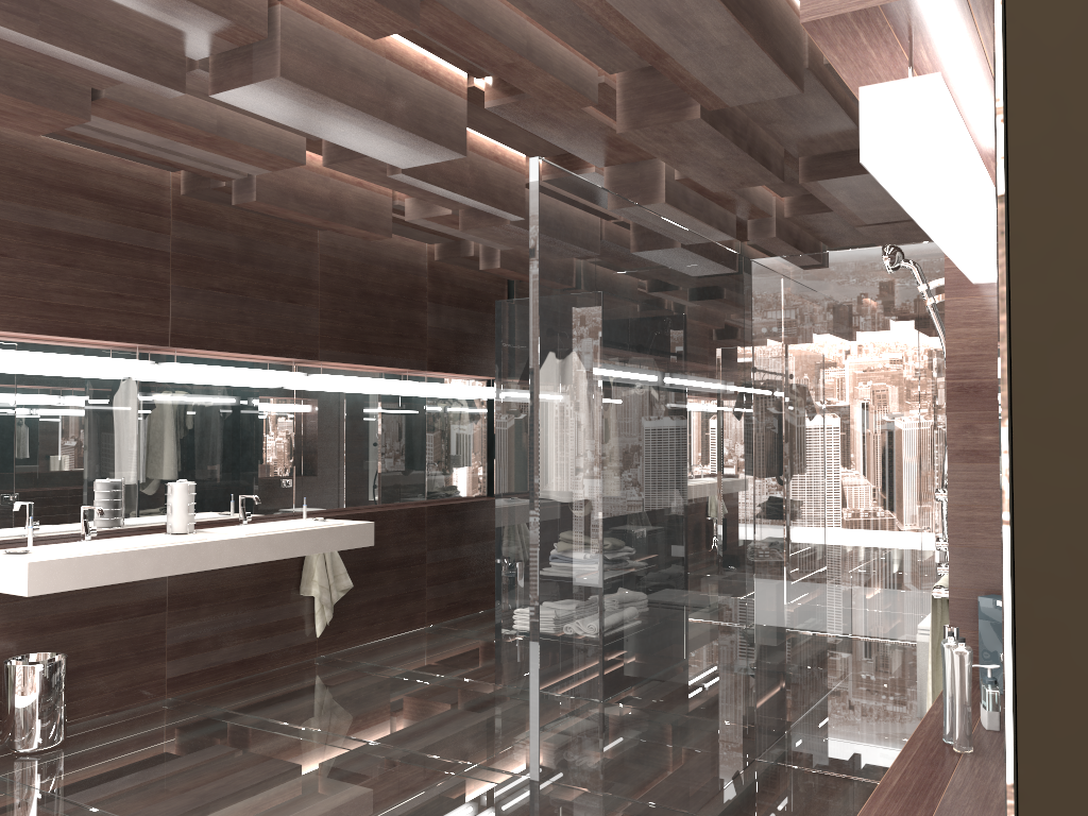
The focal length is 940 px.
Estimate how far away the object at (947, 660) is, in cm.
166.5
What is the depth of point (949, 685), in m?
1.445
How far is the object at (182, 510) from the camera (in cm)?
461.0
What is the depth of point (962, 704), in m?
1.404
